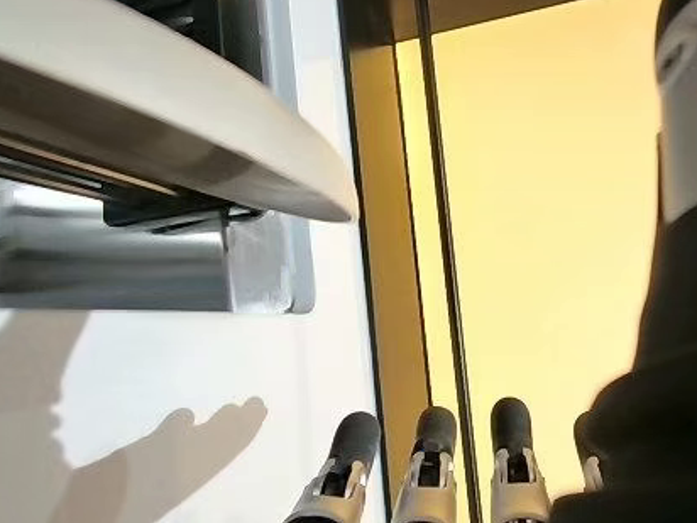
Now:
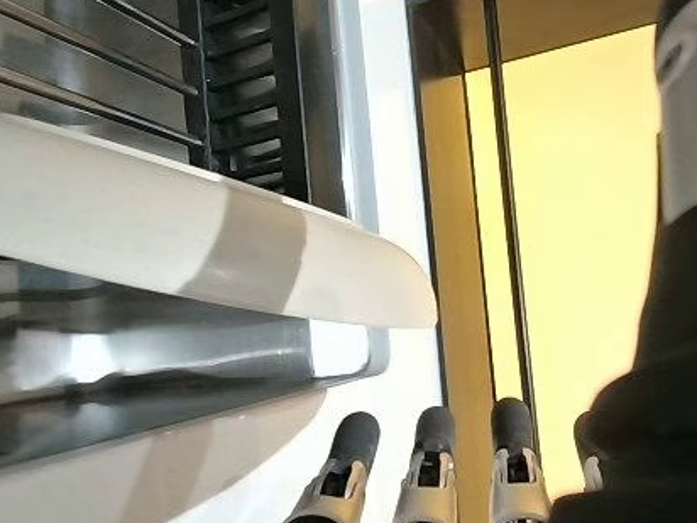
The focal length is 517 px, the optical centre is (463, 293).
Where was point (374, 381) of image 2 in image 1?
[302, 322]
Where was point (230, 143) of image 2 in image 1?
hidden
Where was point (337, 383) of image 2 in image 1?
[261, 316]
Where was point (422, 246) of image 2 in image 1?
[352, 201]
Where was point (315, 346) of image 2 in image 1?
[238, 283]
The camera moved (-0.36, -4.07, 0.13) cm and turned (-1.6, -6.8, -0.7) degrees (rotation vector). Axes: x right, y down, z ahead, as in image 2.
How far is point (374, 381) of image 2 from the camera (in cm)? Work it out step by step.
Match in image 1: (302, 322)
Lens distortion: small
Corrected for the turn = (302, 322) rotated by (1.6, 6.8, 0.7) degrees = (367, 305)
Parallax in y = 305 - 381 = -76 px
Pixels from centre = 305 - 293 = 12 px
Depth = (focal length × move down - pixels from centre × move ahead) / parallax = (517 × (-4.07) - 12 × 0.13) / (-76) = (-2104.19 - 1.56) / (-76) = -2105.75 / (-76) = 27.7 cm
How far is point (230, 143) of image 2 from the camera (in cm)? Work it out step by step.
Match in image 1: hidden, so can't triangulate
Estimated depth ≈ 28.9 cm
